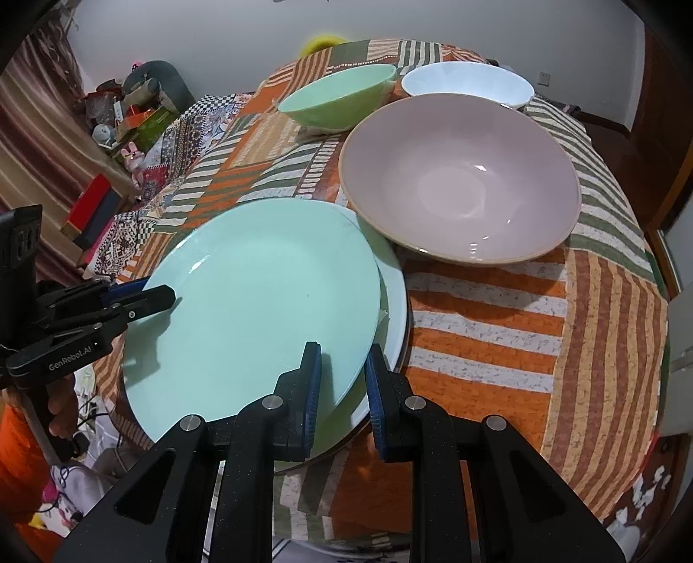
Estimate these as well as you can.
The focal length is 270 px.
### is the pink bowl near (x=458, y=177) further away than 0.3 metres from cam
no

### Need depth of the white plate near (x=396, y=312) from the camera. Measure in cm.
13.5 centimetres

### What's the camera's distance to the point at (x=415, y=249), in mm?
120 millimetres

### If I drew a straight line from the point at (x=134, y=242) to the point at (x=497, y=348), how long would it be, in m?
0.899 metres

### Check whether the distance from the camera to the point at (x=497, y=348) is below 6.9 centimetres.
no

